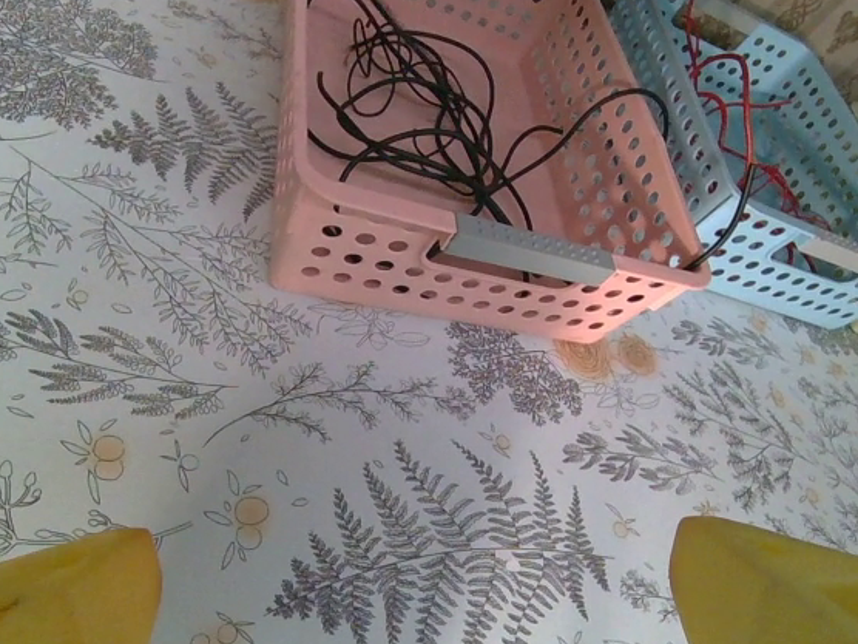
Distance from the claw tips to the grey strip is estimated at 17 cm.
